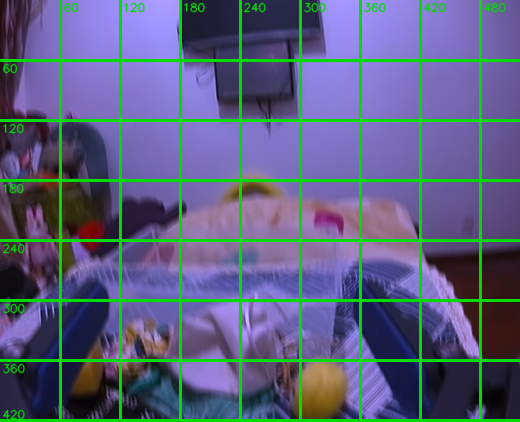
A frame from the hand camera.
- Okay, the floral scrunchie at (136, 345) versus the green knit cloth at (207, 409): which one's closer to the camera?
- the green knit cloth
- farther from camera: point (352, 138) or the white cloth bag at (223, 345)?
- point (352, 138)
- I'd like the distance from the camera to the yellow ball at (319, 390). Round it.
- 7 inches
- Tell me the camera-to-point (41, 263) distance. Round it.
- 38 inches
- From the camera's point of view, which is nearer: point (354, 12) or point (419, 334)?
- point (419, 334)
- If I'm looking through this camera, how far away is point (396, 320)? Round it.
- 3 inches
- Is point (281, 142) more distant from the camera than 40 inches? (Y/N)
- Y
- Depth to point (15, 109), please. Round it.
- 66 inches
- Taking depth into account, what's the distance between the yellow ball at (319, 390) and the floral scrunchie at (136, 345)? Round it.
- 6 inches
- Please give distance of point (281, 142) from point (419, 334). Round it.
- 63 inches
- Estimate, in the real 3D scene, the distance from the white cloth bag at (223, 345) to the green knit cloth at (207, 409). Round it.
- 2 inches
